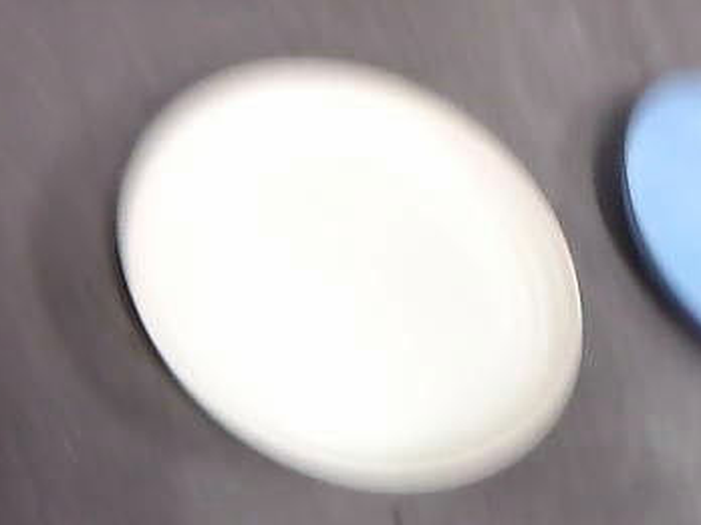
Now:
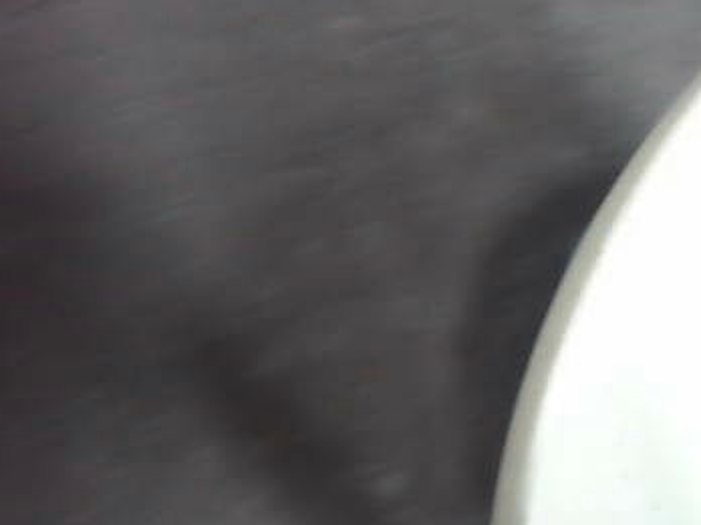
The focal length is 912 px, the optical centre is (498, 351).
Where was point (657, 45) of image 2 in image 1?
[694, 22]
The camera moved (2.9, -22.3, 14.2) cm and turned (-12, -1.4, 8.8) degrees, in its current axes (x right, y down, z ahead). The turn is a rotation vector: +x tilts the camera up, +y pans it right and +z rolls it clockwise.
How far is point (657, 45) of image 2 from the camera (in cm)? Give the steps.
Same point in image 1: (694, 22)
Lens distortion: small
Corrected for the turn = (694, 22) rotated by (12, 1.4, -8.8) degrees = (666, -250)
Parallax in y = -250 - 45 = -295 px
Pixels from centre = -250 - 351 = -601 px
Depth = (focal length * move down - pixels from centre * move ahead) / parallax = (912 * (-22.3) - (-601) * 14.2) / (-295) = (-20337.6 - (-8534.2)) / (-295) = -11803.4 / (-295) = 40.0 cm
